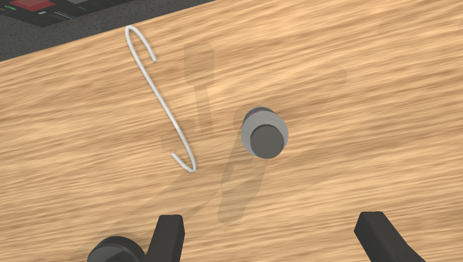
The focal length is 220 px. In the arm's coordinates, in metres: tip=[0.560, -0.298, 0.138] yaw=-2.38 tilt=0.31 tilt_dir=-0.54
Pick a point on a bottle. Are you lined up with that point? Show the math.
Bottle: at (264, 132)
Going straight down, the gripper lands at: (259, 153)
Offset right in the picture ≈ 0.004 m
Offset up in the picture ≈ 0.019 m
Picture right, in the arm's axes = (cos(yaw), sin(yaw)) = (cos(-2.38), sin(-2.38)) = (-0.724, -0.690)
Picture up, in the arm's axes = (-sin(yaw), cos(yaw)) = (0.690, -0.724)
Move = offset right × picture right + offset up × picture up = 0.004 × (-0.724, -0.690) + 0.019 × (0.690, -0.724) = (0.010, -0.017) m
Target = tip + move = (0.560, -0.298) + (0.010, -0.017) = (0.570, -0.315) m
Length of the move = √(0.010² + (-0.017)²) = 0.01972 m
Lined up (within 0.02 m)? 0.01972 < 0.02, so yes
